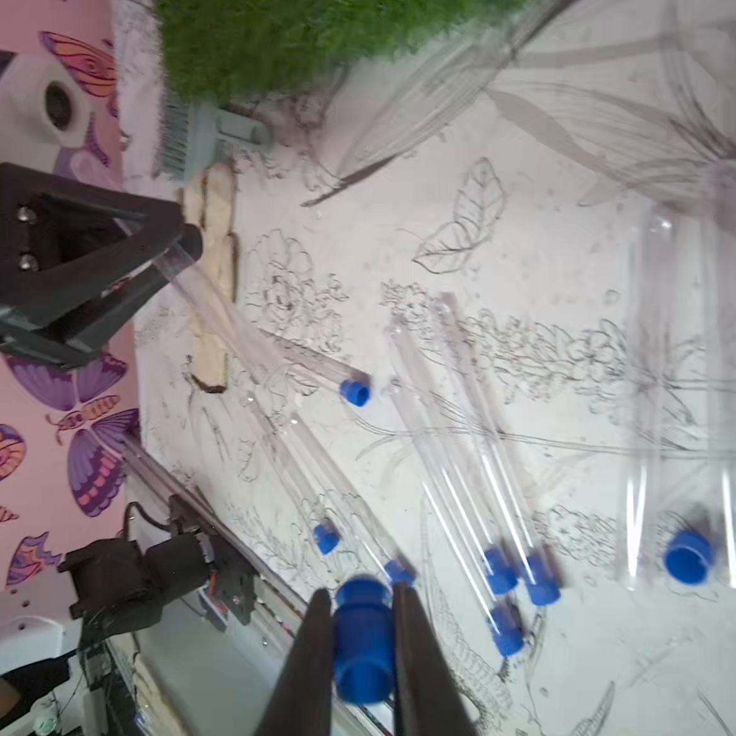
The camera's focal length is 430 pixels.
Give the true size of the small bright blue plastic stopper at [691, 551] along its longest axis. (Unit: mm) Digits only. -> 19
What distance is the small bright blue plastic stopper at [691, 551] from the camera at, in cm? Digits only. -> 16.7
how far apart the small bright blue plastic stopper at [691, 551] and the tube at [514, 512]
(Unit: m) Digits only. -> 0.084
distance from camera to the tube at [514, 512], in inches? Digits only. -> 9.4
